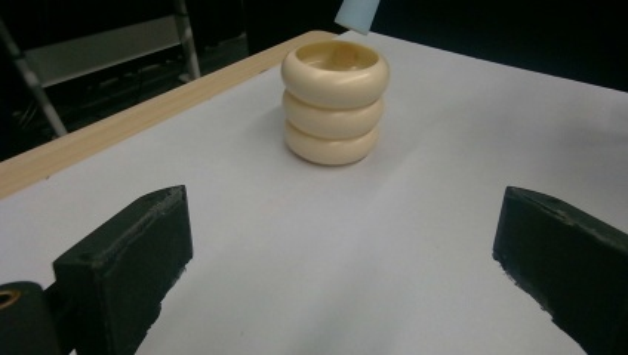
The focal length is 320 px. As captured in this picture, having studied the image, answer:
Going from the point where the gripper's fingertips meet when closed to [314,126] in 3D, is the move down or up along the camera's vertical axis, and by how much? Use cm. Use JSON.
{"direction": "up", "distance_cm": 5.5}

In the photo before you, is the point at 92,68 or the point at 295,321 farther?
the point at 92,68

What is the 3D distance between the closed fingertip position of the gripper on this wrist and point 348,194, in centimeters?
19.3

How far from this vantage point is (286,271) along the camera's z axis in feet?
0.790

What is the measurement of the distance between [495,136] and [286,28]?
1320 millimetres

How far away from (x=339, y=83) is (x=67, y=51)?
5.238 feet

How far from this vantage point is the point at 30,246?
0.809ft

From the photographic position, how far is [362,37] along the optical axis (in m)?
0.625

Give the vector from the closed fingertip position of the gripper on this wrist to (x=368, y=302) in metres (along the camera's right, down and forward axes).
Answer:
(0.028, 0.080, 0.112)

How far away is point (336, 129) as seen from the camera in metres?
0.298

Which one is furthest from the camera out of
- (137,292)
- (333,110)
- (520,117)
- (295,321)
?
(520,117)

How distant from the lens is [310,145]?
317 millimetres

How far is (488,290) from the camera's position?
0.236 m

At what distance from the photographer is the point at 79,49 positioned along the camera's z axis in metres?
1.393

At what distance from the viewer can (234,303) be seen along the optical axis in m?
0.220

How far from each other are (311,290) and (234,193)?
120mm

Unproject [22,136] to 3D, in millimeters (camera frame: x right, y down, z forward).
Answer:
(-1065, -149, 1168)

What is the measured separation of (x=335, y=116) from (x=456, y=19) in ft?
1.701

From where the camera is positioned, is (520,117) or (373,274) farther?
(520,117)

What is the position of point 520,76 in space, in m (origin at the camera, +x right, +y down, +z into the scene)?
(0.337, -0.166, 0.520)

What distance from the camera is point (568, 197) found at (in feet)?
1.034

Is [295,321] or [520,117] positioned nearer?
[295,321]

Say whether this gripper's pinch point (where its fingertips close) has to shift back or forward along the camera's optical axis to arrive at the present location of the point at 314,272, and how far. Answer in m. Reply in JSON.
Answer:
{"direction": "forward", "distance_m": 0.128}

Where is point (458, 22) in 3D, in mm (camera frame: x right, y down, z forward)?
(293, -315, 649)

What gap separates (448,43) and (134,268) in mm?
761

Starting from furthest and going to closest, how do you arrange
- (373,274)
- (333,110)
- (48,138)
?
(48,138)
(333,110)
(373,274)

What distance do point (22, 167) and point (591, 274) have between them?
46.4 centimetres
